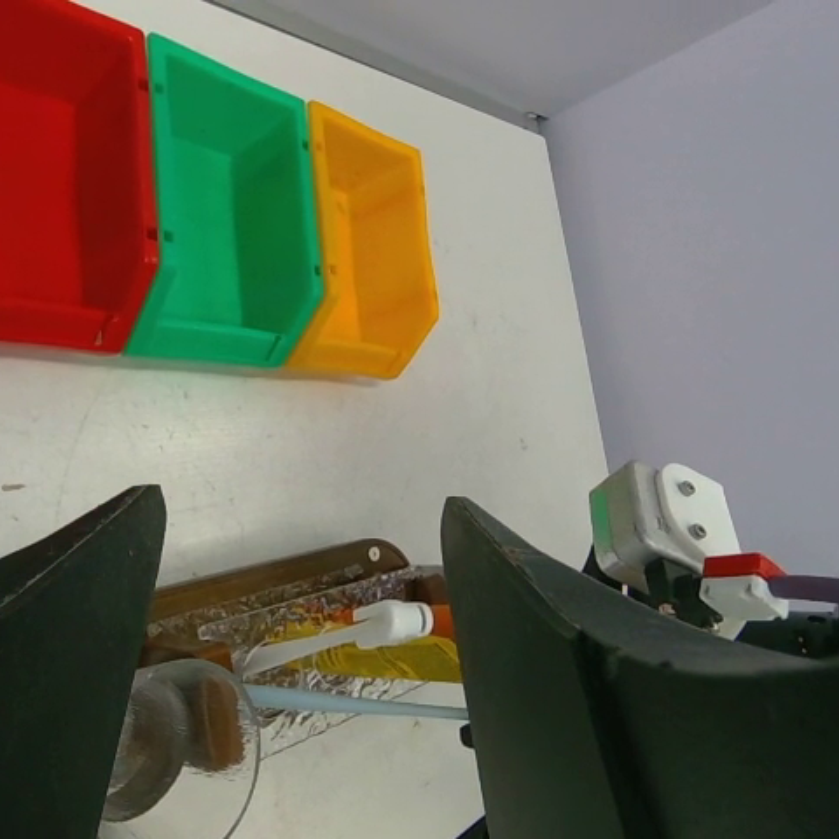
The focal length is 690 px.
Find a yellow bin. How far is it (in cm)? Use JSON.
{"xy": [380, 310], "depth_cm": 56.8}
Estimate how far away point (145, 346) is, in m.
0.410
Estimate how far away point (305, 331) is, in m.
0.470
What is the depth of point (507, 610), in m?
0.095
